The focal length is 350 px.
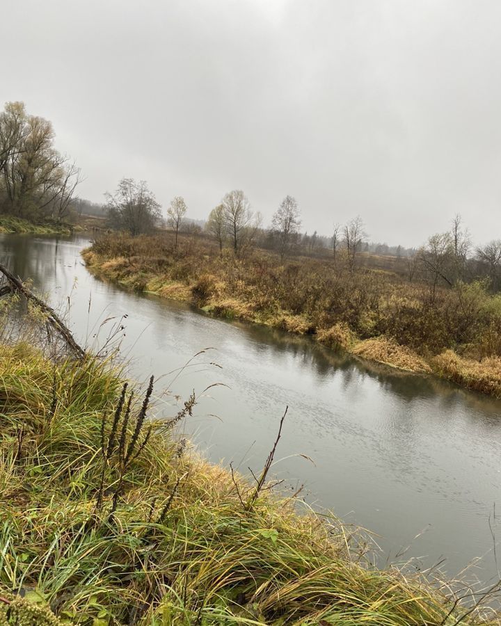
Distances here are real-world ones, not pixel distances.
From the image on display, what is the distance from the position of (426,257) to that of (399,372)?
789 inches

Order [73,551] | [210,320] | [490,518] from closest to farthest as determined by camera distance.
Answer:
[73,551] < [490,518] < [210,320]

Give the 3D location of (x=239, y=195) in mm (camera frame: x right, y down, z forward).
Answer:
(-1042, -11400, 33625)

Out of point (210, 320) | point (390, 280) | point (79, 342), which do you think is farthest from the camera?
point (390, 280)

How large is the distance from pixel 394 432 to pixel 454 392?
436 centimetres

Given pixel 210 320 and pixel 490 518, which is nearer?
pixel 490 518

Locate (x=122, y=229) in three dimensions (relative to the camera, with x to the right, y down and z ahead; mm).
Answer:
(-15580, -10091, 42219)

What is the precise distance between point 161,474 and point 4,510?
111cm

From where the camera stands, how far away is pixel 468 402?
938cm

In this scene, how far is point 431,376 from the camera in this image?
1134 centimetres

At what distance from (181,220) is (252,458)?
129ft

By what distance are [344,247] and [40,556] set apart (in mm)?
46998

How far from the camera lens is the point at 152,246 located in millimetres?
25812

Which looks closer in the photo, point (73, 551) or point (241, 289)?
point (73, 551)

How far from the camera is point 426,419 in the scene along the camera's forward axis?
25.9 ft

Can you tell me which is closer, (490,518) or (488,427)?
(490,518)

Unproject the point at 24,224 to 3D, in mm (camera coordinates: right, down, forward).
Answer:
(-26916, -10576, 41469)

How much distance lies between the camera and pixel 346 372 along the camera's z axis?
10.6 m

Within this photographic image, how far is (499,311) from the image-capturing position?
1492cm

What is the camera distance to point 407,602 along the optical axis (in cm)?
183

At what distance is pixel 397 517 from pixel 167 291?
51.2 feet

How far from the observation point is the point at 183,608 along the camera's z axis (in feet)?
5.04

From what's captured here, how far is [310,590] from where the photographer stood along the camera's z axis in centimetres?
184
